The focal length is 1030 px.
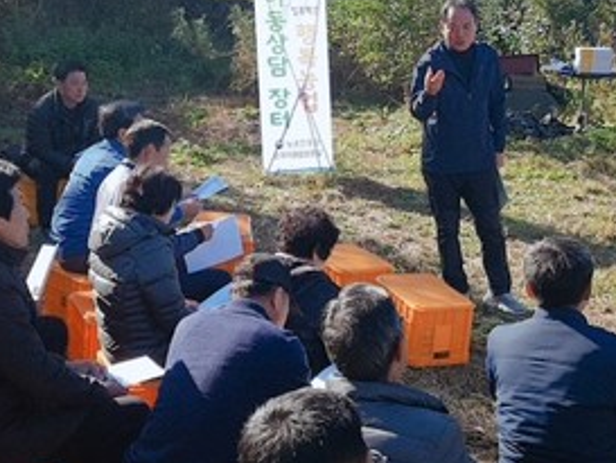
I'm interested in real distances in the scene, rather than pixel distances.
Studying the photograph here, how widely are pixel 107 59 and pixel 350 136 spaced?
6.00 metres

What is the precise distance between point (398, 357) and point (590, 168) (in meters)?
7.82

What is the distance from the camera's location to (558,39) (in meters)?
13.6

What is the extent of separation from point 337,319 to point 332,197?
6.20 m

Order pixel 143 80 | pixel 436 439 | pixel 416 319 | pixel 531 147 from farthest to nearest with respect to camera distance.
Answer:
pixel 143 80
pixel 531 147
pixel 416 319
pixel 436 439

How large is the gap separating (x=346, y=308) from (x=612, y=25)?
38.8 feet

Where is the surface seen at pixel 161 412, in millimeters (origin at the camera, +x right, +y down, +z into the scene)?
(-427, 528, 3041)

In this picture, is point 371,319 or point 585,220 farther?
point 585,220

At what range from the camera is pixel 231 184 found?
9392 millimetres

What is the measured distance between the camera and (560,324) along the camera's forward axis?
3.18 meters

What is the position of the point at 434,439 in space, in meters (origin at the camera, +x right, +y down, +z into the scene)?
(0.32, 0.52, 2.58)

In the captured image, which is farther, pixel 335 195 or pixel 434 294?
pixel 335 195

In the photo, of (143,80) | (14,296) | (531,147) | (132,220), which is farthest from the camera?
(143,80)

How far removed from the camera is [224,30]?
17934mm

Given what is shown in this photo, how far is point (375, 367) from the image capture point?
2.68m

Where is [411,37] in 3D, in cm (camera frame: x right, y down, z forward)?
(131, -243, 1285)

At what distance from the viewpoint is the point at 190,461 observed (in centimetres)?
294

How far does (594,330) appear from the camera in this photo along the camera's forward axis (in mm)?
3152

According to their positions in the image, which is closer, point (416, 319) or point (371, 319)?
point (371, 319)

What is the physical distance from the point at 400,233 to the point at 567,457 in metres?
4.86

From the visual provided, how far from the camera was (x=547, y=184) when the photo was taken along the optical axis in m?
9.51

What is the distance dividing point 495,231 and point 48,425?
136 inches

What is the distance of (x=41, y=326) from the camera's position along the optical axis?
4227 mm
